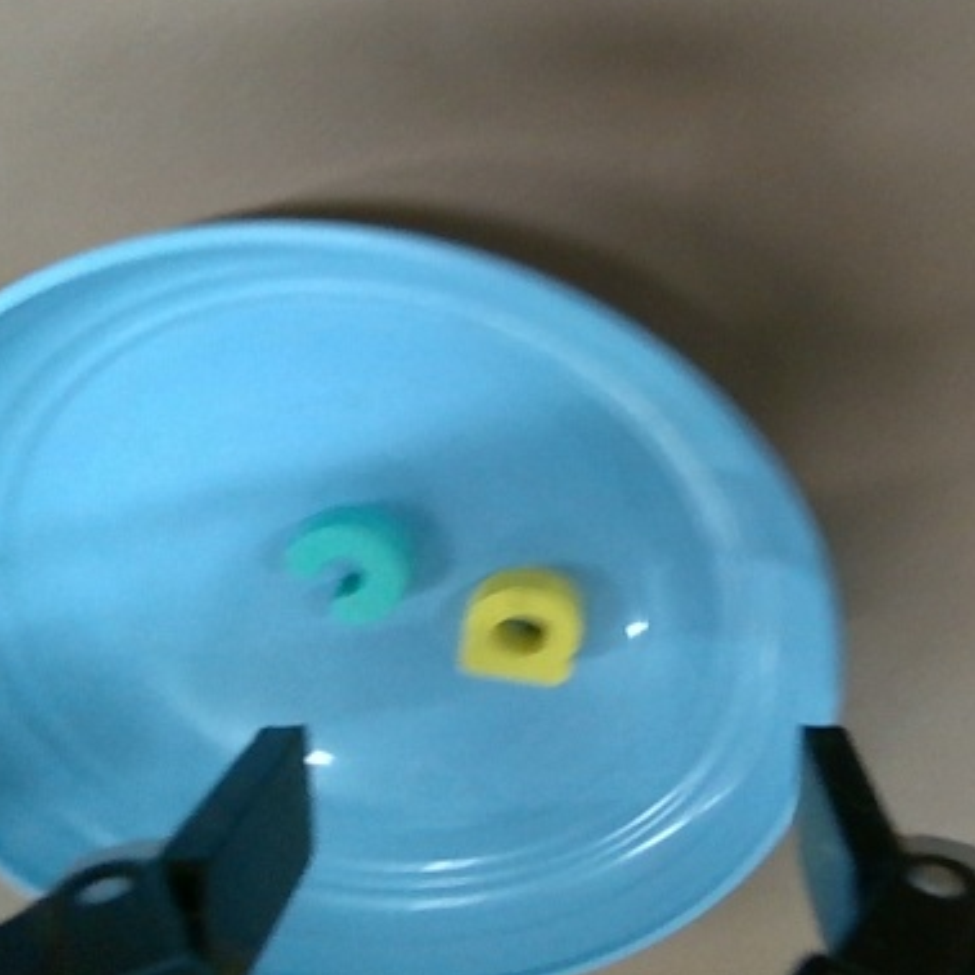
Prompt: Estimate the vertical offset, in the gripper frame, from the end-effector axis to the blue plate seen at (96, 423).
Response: Up: 52 mm

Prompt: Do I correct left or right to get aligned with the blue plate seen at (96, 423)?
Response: Left

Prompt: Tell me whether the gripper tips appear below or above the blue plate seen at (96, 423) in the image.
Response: Below

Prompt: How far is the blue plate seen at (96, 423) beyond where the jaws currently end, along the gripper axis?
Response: 32 mm

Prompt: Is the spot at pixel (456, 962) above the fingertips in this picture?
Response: No

